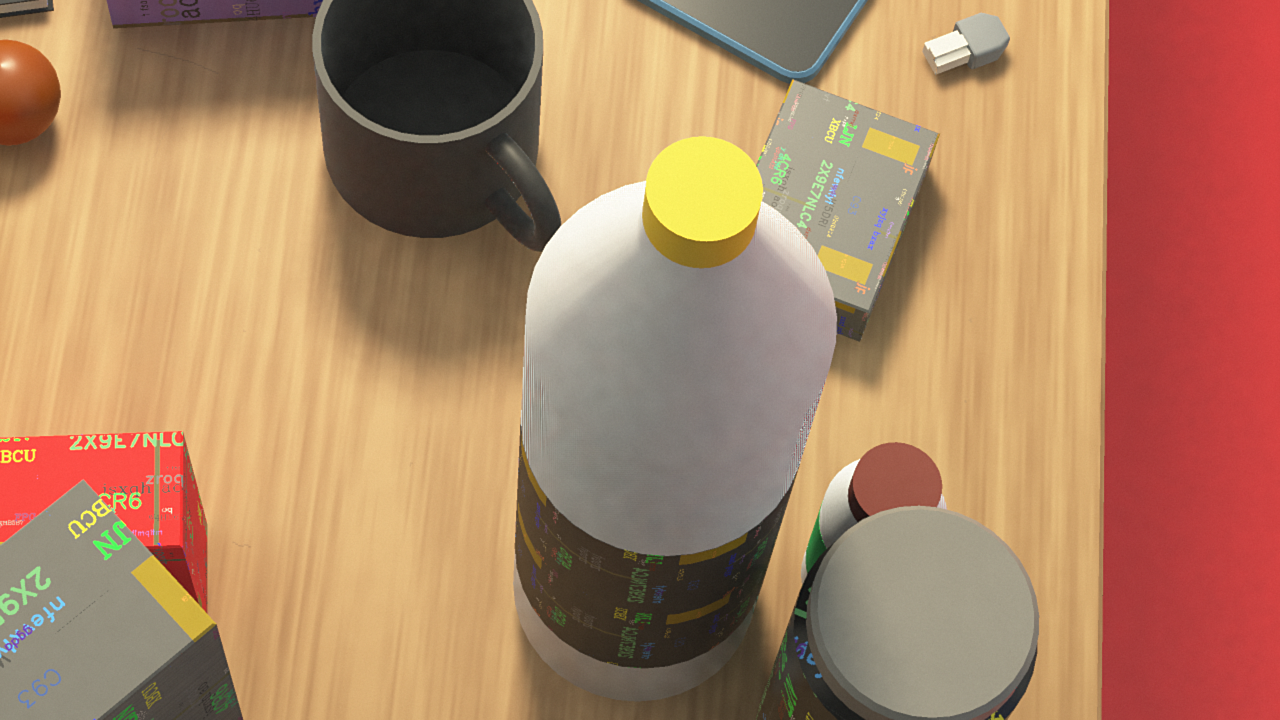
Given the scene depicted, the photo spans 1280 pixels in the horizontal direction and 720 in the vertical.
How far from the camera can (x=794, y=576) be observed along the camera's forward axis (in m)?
0.97

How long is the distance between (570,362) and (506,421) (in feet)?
0.85

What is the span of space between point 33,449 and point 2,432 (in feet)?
0.34

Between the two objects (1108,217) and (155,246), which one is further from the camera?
(1108,217)

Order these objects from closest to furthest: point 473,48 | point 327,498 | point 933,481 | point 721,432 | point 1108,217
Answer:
point 721,432 → point 933,481 → point 327,498 → point 473,48 → point 1108,217

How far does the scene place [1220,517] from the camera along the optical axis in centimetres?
165.1

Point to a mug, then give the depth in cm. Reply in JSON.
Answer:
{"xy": [435, 93], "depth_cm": 103.3}

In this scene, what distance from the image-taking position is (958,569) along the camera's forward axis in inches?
31.98

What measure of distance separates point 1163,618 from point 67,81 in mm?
845

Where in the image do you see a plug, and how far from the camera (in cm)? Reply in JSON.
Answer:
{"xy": [968, 44], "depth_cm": 104.8}

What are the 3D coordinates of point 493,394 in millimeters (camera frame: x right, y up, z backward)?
(-54, -13, -988)

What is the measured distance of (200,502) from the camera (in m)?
0.93

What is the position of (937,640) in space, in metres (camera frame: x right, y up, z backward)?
(0.090, -0.085, -0.803)

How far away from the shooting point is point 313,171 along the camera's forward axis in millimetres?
1021

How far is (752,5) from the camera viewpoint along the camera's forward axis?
1.05 m

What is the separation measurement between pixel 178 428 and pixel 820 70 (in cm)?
28.9

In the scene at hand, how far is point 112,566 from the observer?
788 mm

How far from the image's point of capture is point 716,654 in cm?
92.4

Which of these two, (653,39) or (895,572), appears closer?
(895,572)
